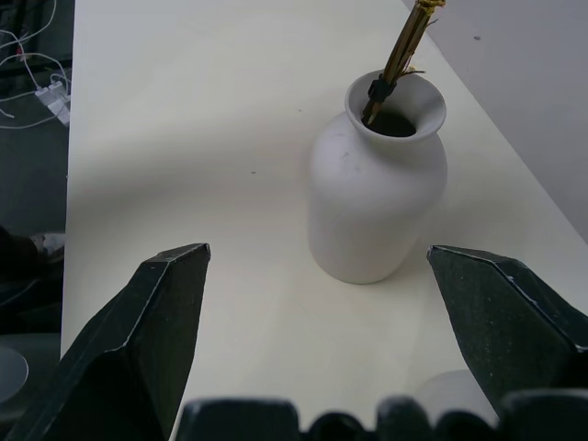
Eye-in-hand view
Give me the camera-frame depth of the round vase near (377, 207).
I'd estimate 19.7 cm.
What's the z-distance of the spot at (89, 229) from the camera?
30.0 cm or so.
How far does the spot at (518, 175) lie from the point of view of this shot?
Around 33.8 cm.
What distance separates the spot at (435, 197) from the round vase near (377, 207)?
Just about 3.6 cm.
